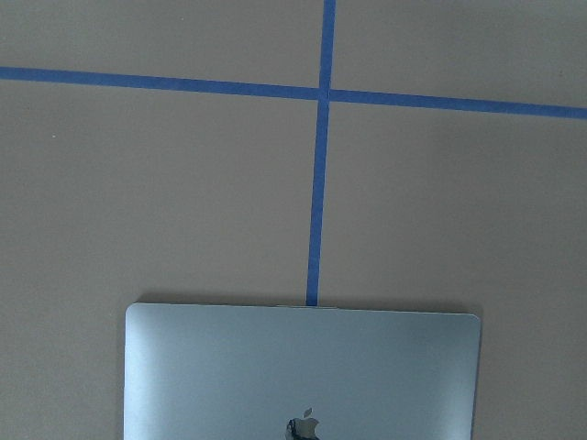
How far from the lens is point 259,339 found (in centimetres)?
35.5

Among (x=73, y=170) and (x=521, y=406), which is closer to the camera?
(x=73, y=170)

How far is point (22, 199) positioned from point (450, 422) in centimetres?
40.5

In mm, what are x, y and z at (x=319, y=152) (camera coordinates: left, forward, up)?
(-22, 357, 59)

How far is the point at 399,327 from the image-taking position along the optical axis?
36.1 cm

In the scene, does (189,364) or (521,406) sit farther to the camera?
(521,406)

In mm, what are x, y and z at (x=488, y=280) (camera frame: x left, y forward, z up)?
(-171, 374, -51)

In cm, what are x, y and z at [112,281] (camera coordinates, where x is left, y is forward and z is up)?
(15.1, 35.5, -4.9)

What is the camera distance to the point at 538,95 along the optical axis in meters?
0.365

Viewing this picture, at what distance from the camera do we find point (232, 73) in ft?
1.142

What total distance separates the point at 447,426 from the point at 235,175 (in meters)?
0.282

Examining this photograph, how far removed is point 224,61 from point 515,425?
41.0cm

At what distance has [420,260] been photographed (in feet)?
1.212

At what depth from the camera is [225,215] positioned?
0.356 m

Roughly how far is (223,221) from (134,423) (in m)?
0.183

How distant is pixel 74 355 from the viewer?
0.357 meters

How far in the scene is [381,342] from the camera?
36.1 cm

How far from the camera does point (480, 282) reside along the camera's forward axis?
374 millimetres

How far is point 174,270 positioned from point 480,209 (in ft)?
0.873

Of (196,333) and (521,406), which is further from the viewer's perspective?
(521,406)

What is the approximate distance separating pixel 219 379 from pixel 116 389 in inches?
3.54
